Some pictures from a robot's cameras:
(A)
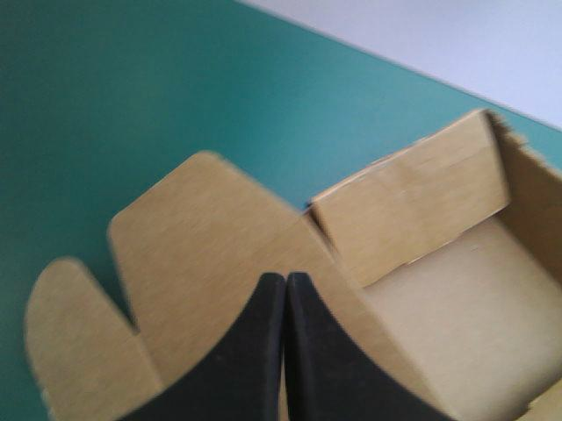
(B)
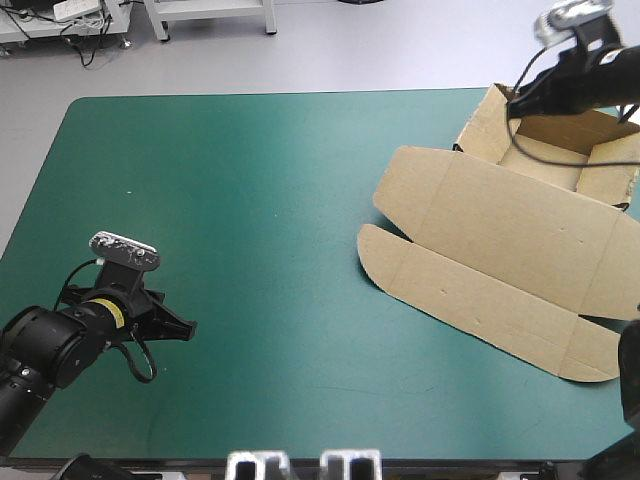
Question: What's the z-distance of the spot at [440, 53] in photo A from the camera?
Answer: 57.2 centimeters

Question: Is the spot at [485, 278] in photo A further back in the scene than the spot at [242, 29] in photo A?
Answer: no

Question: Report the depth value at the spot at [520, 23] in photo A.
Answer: 60.1 centimeters

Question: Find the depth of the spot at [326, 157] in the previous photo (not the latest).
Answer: 49.7 centimeters

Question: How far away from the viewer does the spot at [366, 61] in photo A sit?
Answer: 56.1 centimeters

